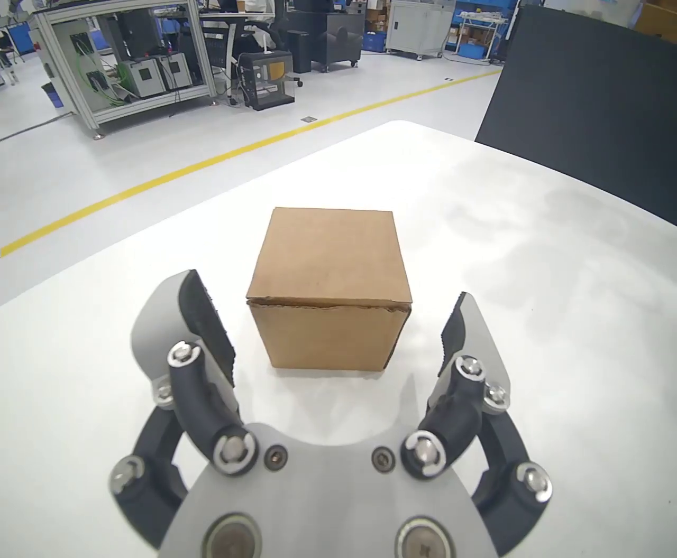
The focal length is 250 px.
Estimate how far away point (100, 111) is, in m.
1.890
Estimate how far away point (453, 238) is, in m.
0.279
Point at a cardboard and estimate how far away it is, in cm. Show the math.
Location: (328, 295)
Endpoints: (249, 286), (410, 292)
Span in pixels = √((410 − 249)² + (292 − 286)²) = 161 px
Physical span ≈ 8.0 cm
Depth = focal length × physical span / span in pixels = 250 × 8.0 / 161 = 12.4 cm
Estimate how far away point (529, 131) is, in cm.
78.5
